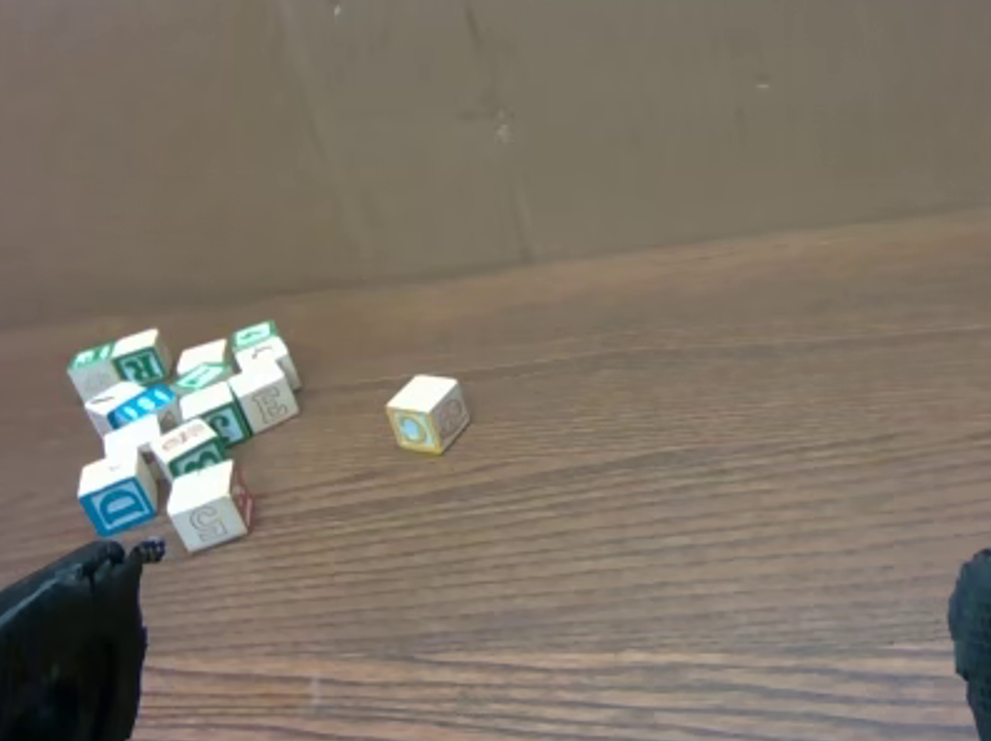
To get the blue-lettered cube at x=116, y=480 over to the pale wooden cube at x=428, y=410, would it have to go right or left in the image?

right

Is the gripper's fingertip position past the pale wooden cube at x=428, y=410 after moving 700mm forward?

yep

